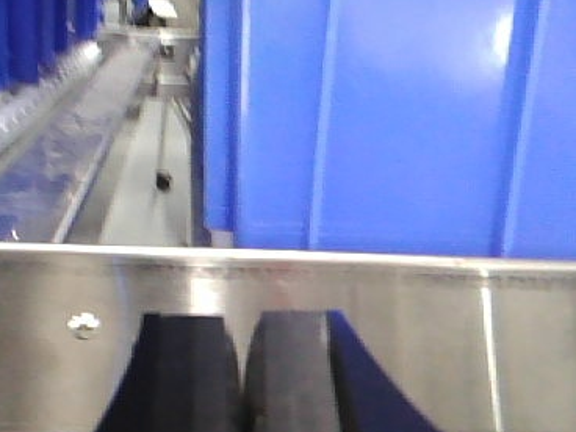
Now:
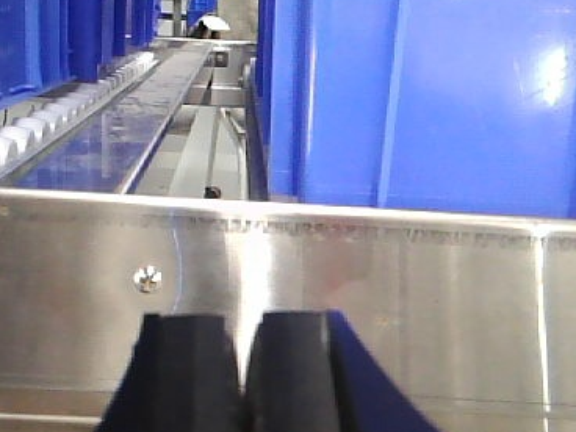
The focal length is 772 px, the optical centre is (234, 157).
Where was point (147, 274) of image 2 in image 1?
[84, 321]
